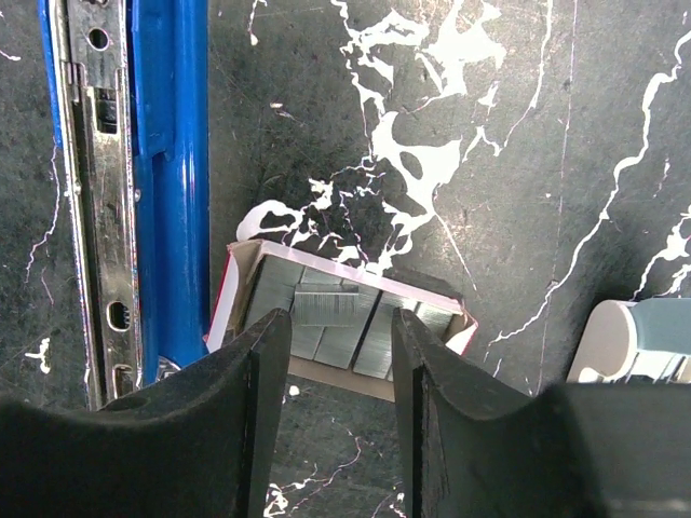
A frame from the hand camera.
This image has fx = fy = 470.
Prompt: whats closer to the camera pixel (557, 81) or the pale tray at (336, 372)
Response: Pixel (557, 81)

